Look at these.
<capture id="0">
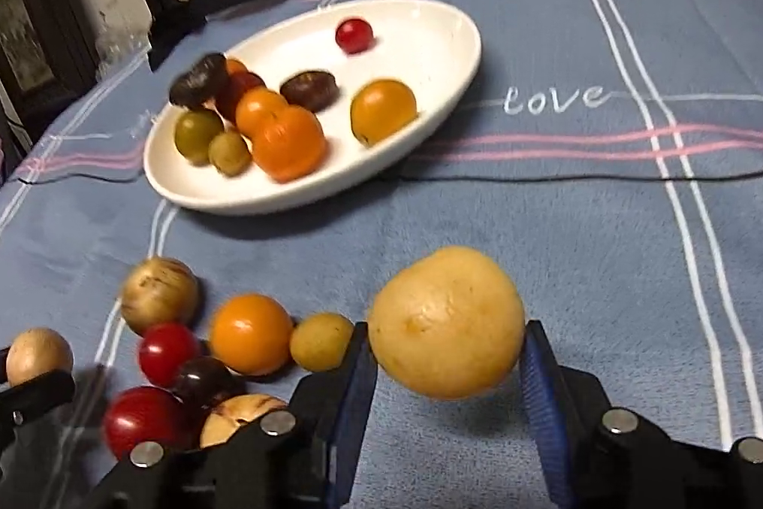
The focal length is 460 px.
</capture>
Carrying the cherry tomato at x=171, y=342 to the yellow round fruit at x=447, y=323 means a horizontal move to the right in the frame.
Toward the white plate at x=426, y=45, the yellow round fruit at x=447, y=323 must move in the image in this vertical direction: up.
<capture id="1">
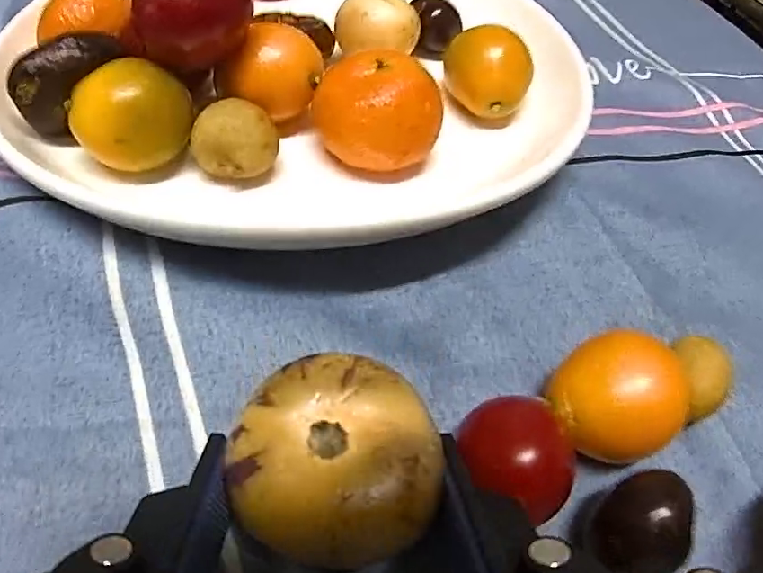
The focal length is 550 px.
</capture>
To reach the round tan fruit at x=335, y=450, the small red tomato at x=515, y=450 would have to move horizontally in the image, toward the left.
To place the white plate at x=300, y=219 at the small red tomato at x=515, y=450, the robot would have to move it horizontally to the right in the image.
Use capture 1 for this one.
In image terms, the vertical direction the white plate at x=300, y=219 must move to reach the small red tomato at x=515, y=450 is down.
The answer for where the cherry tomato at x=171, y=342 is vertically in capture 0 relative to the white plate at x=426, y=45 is down.
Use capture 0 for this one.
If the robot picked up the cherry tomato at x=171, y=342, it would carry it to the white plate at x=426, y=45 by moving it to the right in the frame.
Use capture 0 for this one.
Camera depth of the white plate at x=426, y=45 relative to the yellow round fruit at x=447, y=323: farther.
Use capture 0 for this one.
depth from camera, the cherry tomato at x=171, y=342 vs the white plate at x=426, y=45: closer
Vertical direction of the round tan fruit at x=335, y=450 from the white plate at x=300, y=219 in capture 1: down
